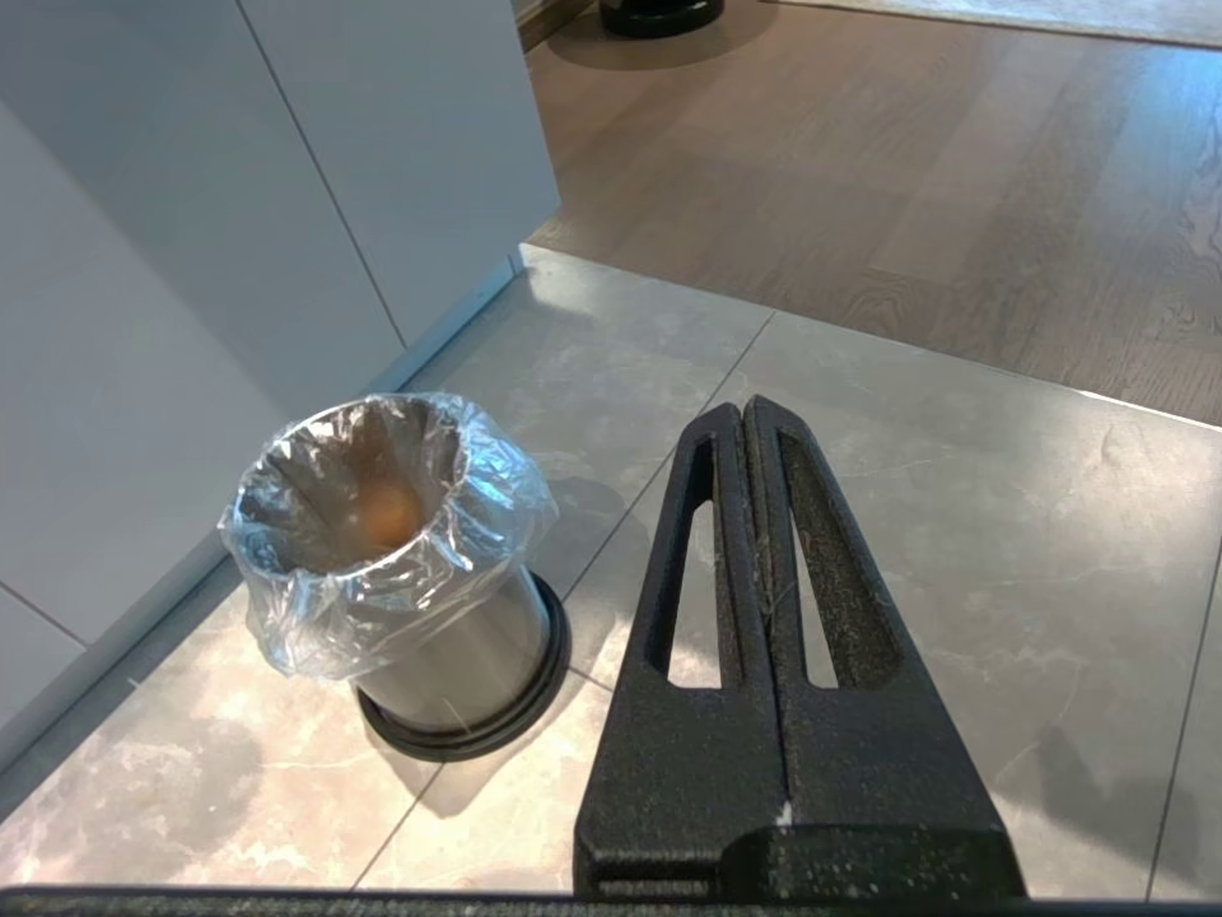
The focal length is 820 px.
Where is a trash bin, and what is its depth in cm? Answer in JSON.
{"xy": [388, 517], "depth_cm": 74.9}
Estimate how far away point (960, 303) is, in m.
1.11
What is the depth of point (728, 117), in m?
1.50
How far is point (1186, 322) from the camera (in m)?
1.04
